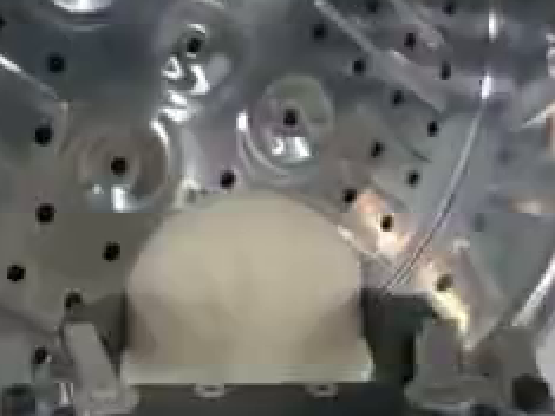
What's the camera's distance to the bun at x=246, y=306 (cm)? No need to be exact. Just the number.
20
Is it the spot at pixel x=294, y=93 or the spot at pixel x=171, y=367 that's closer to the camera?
spot at pixel x=171, y=367
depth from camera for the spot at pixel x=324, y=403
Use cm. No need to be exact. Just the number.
13
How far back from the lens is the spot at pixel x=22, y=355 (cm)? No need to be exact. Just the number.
14
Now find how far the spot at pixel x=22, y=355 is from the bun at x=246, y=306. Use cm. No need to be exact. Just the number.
7
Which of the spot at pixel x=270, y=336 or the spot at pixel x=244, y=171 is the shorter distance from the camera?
spot at pixel x=270, y=336
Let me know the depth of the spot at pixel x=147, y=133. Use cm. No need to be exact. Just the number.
28
